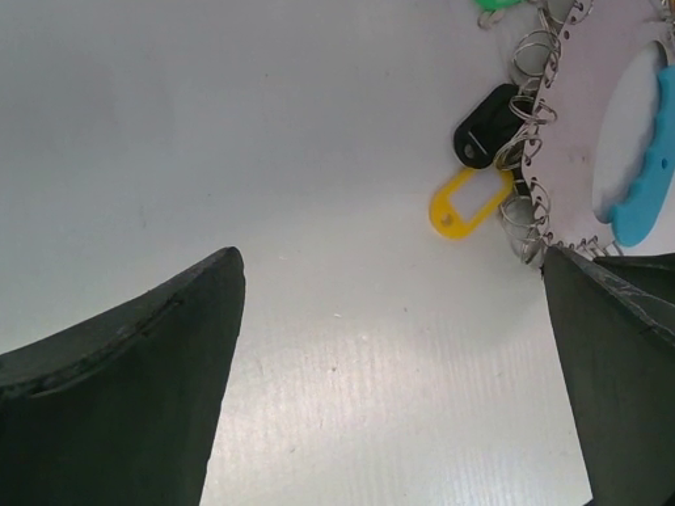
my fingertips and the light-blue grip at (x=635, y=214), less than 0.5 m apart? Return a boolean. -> True
